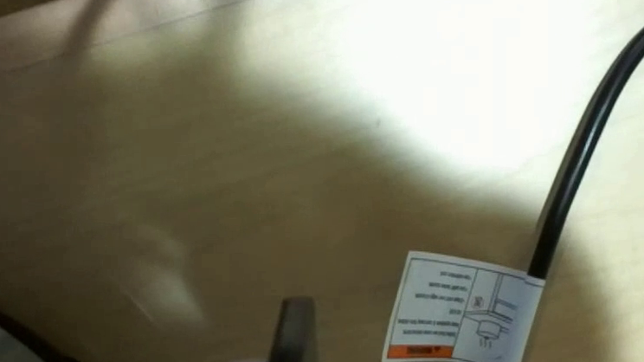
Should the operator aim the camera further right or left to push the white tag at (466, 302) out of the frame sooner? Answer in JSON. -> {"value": "left"}
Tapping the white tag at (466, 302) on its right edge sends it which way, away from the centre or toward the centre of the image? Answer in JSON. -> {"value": "toward the centre"}
